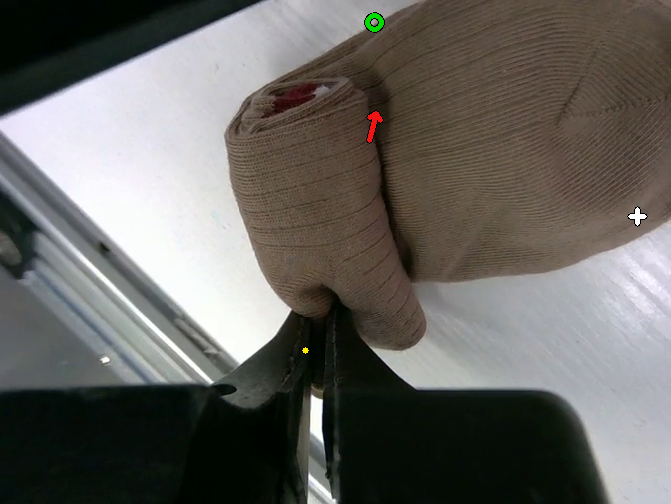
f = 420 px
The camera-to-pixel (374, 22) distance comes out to 117 mm.
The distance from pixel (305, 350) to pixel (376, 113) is 68 mm.
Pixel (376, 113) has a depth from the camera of 117 mm.
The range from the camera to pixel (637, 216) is 102 mm.
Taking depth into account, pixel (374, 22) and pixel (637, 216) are 87 mm apart.
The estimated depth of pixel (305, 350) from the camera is 98 mm.
